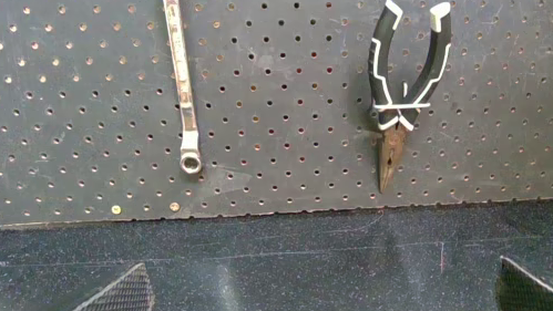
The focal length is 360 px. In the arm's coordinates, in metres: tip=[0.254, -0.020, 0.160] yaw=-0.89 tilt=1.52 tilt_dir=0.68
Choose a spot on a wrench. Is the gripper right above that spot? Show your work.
Wrench: at (178, 60)
Where the gripper would land: below the picture
Error right in the picture: about -0.121 m
Error up in the picture: about 0.208 m
Picture right, in the arm's axes = (cos(yaw), sin(yaw)) = (cos(-0.89), sin(-0.89)) = (0.629, -0.777)
Picture up, in the arm's axes = (-sin(yaw), cos(yaw)) = (0.777, 0.629)
Move = error right * picture right + error up * picture up = -0.121 * (0.629, -0.777) + 0.208 * (0.777, 0.629) = (0.086, 0.225) m
New position = tip + move = (0.254, -0.020) + (0.086, 0.225) = (0.340, 0.205) m
Distance to move = sqrt(0.086^2 + 0.225^2) = 0.241 m
Lined up (within 0.02 m)? 0.241 >= 0.02, so no
